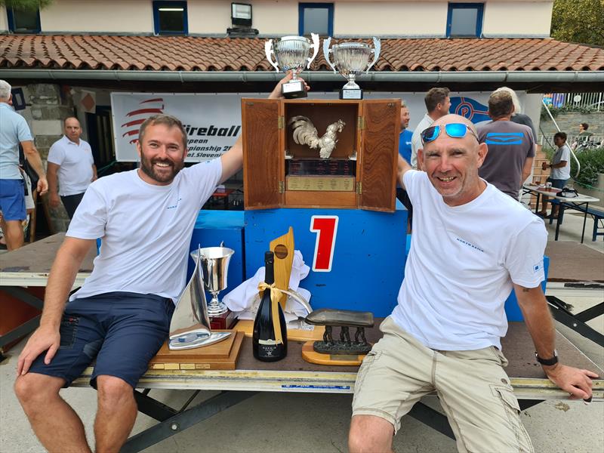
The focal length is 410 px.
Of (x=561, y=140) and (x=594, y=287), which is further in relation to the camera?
(x=561, y=140)

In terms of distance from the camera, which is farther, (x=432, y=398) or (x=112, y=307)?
(x=432, y=398)

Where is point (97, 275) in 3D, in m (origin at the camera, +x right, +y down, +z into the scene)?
(-1.17, 0.28, 2.32)

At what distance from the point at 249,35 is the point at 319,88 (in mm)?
2947

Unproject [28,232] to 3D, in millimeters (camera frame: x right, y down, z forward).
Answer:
(-4160, 98, 6203)

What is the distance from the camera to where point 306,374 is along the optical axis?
197 cm

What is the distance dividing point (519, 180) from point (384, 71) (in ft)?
12.9

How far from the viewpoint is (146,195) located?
2324 mm

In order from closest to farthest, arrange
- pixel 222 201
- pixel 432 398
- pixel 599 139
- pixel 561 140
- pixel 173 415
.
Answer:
pixel 173 415, pixel 432 398, pixel 222 201, pixel 561 140, pixel 599 139

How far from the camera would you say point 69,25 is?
29.9 feet

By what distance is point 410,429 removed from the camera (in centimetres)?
265

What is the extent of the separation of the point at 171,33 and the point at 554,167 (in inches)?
366

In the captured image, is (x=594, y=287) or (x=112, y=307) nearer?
(x=112, y=307)

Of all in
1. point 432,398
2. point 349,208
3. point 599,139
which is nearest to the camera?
point 349,208

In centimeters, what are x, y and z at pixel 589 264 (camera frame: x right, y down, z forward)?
(236, 31, 335)

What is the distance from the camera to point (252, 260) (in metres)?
2.63

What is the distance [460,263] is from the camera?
6.19ft

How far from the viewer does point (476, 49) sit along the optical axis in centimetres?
794

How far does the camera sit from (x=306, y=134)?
2.68 meters

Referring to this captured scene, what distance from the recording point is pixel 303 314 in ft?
8.29

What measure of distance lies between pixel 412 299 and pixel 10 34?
430 inches

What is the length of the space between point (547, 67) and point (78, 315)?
7526mm

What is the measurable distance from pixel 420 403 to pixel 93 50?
27.0 feet
